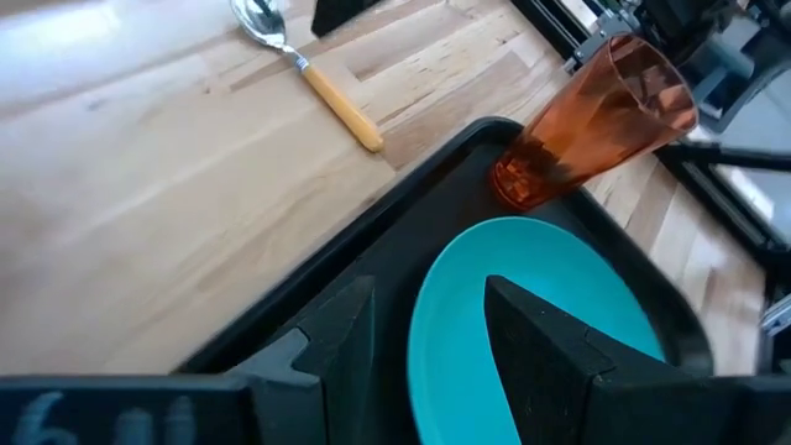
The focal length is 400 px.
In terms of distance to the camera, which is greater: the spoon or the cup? The spoon.
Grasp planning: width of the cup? Around 75 mm.
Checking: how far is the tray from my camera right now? Around 320 mm.
